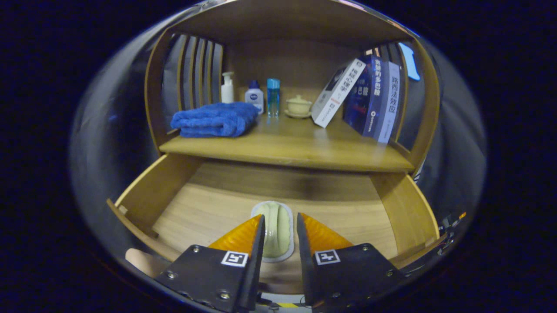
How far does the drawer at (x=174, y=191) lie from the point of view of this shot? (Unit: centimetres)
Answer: Looks like 25.8 cm.
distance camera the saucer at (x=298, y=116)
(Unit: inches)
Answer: Estimated at 16.0 in.
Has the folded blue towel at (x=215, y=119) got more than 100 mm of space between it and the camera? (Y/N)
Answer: Y.
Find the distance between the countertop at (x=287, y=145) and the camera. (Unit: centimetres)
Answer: Looks like 24.5 cm.
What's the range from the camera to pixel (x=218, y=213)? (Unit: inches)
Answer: Around 9.4 in.
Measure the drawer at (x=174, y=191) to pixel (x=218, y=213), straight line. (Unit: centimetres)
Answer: Around 13.7 cm.
